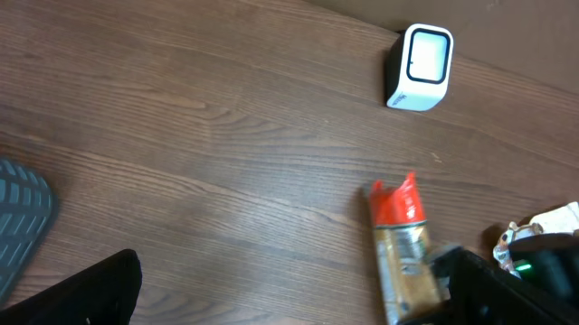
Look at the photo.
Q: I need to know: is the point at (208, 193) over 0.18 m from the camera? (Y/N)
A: Y
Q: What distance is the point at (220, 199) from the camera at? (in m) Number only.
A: 0.438
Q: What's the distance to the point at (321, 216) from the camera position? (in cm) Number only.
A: 46.2
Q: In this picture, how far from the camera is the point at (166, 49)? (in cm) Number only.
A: 47.4
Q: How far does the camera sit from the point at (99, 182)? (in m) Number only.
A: 0.412
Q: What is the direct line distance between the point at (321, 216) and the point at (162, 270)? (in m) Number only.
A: 0.242
